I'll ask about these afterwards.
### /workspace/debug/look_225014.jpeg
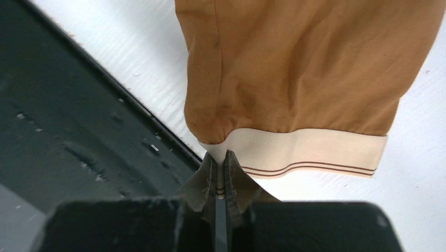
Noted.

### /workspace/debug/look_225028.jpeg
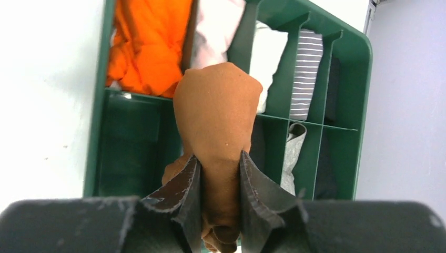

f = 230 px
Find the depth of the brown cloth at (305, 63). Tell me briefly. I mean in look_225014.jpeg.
The camera is 15 centimetres from the brown cloth at (305, 63).

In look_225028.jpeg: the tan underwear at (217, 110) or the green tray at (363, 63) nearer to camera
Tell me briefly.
It's the tan underwear.

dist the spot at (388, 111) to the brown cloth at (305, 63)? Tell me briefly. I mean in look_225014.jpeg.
8 centimetres or so.

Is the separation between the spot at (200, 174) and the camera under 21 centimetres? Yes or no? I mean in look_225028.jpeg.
Yes

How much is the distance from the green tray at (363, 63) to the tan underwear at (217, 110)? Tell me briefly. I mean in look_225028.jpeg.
Close to 26 centimetres.

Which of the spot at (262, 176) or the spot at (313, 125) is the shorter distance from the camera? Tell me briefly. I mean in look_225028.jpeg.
Closer: the spot at (262, 176)

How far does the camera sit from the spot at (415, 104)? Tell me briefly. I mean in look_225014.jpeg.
That's 18 centimetres.

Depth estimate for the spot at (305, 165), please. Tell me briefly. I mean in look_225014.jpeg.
It's about 19 centimetres away.

